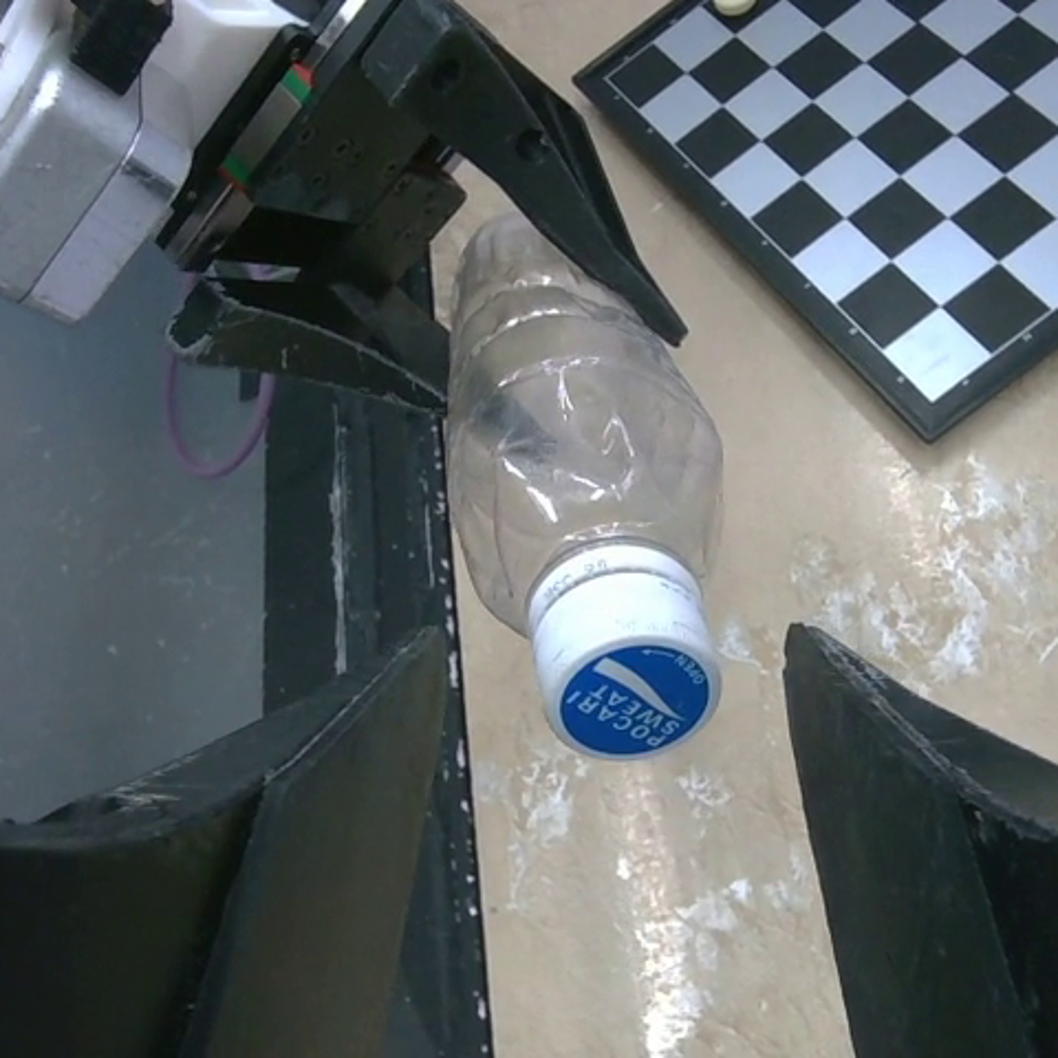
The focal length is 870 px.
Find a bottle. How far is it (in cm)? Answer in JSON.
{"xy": [585, 450], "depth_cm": 16.2}
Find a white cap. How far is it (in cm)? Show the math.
Position in the image: (624, 651)
Opposite edges: (599, 548), (648, 753)
Size in pixels = √((648 - 599)² + (753 - 548)²) = 211 px
Real size ≈ 3.5 cm
Distance from the camera = focal length × real size / size in pixels = 870 × 3.5 / 211 = 14.4 cm
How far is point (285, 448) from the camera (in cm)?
50.9
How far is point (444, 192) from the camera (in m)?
0.259
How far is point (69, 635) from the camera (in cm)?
50.9
